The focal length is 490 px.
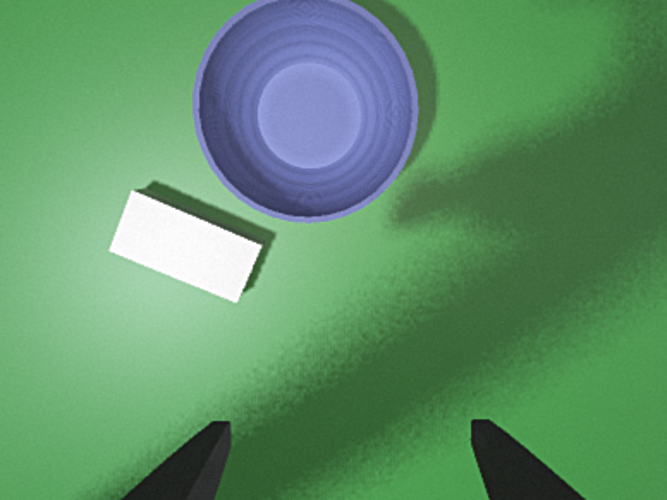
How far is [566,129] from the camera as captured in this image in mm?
274

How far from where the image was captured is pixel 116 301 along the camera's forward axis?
0.962 feet

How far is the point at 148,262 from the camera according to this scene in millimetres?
270

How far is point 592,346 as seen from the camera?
0.301 m

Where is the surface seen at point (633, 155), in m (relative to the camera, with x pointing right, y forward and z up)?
(0.176, 0.277, 0.055)

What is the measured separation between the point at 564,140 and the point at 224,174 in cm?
19.2

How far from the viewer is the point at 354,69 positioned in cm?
25.8

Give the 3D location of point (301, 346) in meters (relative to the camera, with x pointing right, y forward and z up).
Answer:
(-0.019, 0.300, -0.059)

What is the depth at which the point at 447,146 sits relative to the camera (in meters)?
0.276

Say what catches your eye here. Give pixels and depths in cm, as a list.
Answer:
- bowl (305, 107): 26.7 cm
- block (186, 244): 26.8 cm

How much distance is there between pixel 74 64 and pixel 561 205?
0.284 meters

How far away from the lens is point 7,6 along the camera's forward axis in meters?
0.260

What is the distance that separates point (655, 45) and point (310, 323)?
25.4 cm

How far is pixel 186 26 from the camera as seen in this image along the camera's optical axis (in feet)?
0.861
